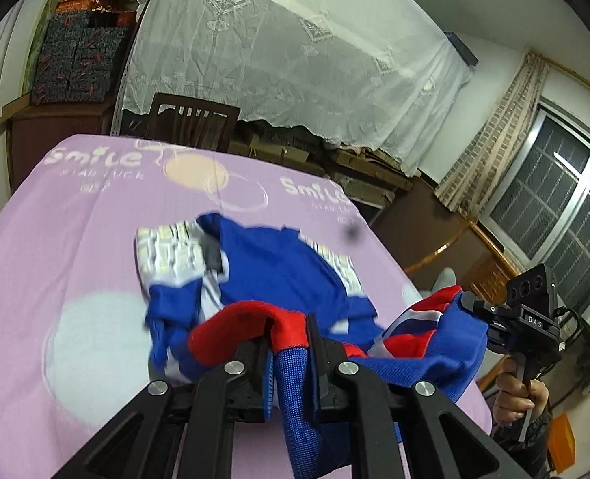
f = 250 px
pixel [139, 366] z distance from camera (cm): 18.2
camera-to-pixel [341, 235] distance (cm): 59.8
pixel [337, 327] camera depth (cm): 34.5
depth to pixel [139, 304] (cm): 23.5
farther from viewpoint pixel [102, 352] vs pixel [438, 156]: pixel [438, 156]
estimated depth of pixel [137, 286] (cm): 25.0
